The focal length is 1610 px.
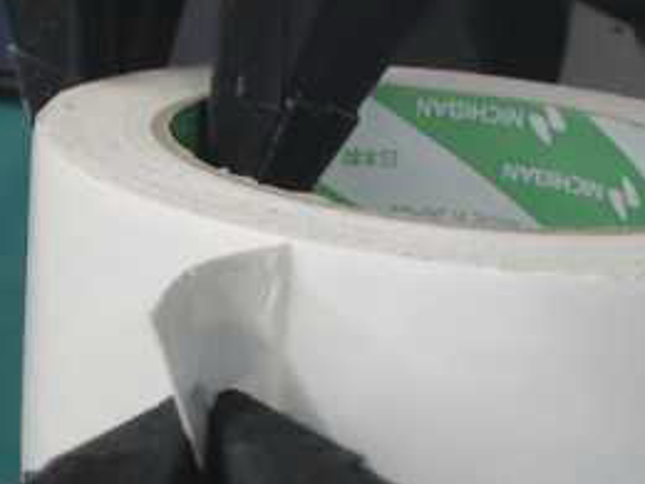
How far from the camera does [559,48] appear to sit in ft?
2.028

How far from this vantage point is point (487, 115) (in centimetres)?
21.0

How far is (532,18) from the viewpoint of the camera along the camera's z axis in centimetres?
58.8

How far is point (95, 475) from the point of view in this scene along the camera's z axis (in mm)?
117

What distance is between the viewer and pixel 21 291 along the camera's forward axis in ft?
1.697

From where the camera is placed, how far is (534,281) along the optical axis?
5.88 inches

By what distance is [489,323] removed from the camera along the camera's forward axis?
151 mm
